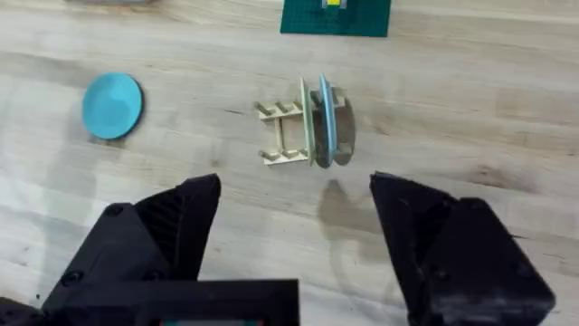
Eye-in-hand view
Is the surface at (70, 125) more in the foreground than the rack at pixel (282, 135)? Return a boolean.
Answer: false
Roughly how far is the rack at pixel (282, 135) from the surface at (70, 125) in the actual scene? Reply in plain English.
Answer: Just about 38.4 cm.
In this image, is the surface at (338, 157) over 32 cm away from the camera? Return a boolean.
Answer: true
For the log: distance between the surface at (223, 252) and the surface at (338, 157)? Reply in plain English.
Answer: roughly 22.3 cm
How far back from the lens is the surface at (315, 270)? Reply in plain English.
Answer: It's 46.3 cm away.
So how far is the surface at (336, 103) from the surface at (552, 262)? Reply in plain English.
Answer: Roughly 33.4 cm.
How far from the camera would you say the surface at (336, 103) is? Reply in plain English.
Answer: 46.6 cm.
